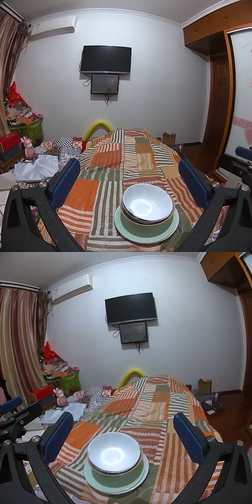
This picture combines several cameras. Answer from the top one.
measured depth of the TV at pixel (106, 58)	59.7 in
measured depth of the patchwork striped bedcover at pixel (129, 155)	29.3 in
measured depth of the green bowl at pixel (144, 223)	8.3 in
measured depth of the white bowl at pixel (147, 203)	12.3 in
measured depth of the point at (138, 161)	27.1 in
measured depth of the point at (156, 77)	70.5 in
